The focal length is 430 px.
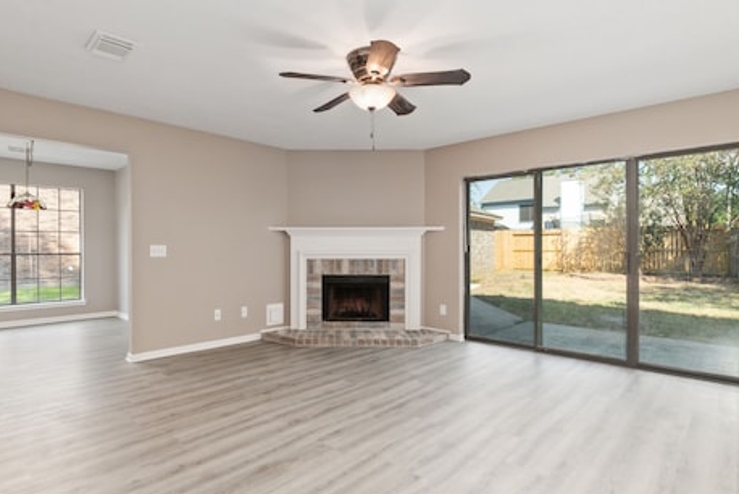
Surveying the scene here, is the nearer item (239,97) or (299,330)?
(239,97)

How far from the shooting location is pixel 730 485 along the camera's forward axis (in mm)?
2379

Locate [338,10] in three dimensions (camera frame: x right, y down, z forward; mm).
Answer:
(-191, -1332, 2462)

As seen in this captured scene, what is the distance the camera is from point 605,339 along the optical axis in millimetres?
4824

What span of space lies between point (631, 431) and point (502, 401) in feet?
2.76

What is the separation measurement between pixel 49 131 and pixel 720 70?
18.4 feet

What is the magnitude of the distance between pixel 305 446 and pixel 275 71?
2.69 m

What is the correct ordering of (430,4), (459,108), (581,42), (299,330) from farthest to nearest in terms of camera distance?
(299,330)
(459,108)
(581,42)
(430,4)

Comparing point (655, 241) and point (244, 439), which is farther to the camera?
point (655, 241)

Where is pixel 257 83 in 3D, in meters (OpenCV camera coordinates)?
(-0.94, -1.35, 3.53)

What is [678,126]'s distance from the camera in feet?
14.1

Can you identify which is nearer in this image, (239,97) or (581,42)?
(581,42)

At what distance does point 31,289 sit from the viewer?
21.4 ft

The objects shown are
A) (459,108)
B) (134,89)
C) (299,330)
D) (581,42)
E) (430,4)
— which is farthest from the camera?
(299,330)

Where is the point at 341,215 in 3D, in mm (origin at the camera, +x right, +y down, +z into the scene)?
(-424, -433, 6023)

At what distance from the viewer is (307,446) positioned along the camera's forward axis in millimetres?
2581

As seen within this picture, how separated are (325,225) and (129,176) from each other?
255cm

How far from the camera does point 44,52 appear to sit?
285cm

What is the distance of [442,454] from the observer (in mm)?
2555

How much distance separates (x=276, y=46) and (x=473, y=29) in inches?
50.0

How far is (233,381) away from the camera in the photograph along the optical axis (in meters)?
3.77

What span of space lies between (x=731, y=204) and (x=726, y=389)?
64.2 inches

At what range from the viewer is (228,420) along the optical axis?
2.91 meters
